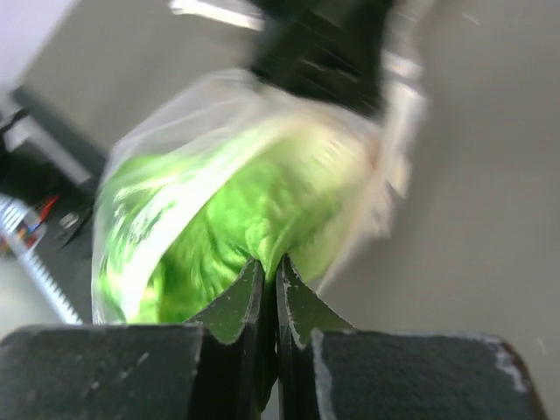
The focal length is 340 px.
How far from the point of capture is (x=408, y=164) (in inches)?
11.31

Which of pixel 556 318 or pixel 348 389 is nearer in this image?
pixel 348 389

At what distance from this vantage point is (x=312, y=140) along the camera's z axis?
0.164m

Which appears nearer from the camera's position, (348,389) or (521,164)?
(348,389)

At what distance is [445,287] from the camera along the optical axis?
25.2 cm

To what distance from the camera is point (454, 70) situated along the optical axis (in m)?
0.295

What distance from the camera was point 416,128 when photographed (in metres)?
0.294

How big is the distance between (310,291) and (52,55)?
649 mm

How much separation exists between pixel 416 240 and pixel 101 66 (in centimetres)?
48.3

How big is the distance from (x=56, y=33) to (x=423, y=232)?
0.646 m

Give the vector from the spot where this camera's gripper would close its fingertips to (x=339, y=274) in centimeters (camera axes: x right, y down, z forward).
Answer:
(5.3, 3.1, 13.5)

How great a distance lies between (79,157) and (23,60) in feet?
1.049

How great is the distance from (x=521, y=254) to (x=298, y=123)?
0.192m

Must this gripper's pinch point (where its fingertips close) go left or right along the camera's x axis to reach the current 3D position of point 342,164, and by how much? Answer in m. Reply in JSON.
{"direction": "right", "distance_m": 0.034}

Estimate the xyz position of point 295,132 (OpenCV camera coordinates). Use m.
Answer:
(0.007, -0.038, 0.164)

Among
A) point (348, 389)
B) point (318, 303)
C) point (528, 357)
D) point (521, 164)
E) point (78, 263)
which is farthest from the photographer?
point (78, 263)

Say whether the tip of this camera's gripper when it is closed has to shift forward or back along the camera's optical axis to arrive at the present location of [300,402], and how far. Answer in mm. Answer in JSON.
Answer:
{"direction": "back", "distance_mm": 101}

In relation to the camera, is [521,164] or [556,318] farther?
[521,164]

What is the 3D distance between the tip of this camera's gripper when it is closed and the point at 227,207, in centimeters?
2.9

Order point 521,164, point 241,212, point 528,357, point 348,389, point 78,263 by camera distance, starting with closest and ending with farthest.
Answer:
point 348,389, point 241,212, point 528,357, point 521,164, point 78,263

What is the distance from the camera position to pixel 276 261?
0.412ft

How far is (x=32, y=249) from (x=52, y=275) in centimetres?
5.6

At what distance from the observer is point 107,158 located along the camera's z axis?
42.8 centimetres

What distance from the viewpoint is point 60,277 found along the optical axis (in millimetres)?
392

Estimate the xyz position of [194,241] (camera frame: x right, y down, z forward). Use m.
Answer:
(-0.038, 0.013, 0.153)

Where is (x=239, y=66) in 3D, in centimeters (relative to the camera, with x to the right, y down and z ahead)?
(-4.6, -16.8, 38.9)

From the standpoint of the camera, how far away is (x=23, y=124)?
1.715 feet
